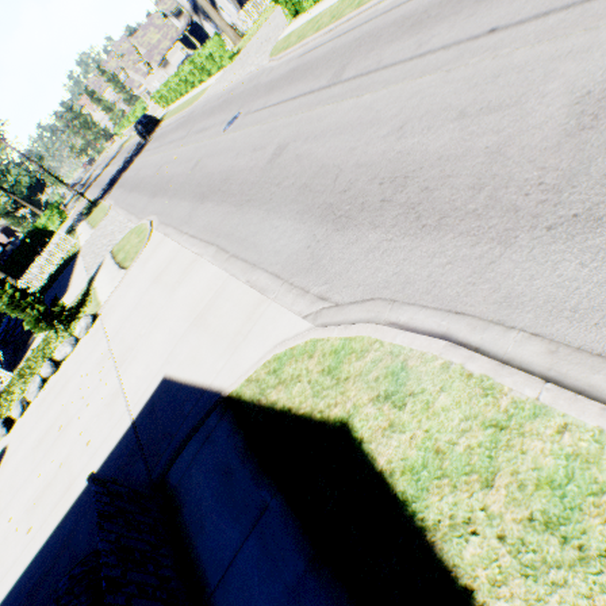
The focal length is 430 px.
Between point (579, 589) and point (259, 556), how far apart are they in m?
2.77

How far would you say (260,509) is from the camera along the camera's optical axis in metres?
4.50

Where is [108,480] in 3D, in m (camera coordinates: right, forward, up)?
(-2.33, 5.55, -2.15)

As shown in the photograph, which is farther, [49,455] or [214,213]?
[214,213]

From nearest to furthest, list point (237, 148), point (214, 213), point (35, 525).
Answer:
point (35, 525) → point (214, 213) → point (237, 148)

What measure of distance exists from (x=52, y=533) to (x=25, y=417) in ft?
24.0

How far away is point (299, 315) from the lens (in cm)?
609

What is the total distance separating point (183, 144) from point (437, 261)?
22299 millimetres

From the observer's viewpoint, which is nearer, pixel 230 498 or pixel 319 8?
pixel 230 498

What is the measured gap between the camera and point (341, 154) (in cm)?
813

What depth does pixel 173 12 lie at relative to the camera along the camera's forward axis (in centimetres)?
4956

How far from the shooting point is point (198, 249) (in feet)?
36.4

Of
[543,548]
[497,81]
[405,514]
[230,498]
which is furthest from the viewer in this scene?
[497,81]

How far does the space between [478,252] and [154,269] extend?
10.5 meters

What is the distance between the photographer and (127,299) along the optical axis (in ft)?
43.2

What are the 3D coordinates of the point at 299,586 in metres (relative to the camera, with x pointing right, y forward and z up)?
(-0.01, 3.69, -2.34)

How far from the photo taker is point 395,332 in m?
4.45

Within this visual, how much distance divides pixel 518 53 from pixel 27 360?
67.4 feet

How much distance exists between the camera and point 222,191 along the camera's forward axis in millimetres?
12655

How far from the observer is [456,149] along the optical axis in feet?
18.3

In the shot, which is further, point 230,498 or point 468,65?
point 468,65

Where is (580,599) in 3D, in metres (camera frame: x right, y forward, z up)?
(1.54, 2.33, -1.63)

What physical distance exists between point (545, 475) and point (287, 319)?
13.2ft
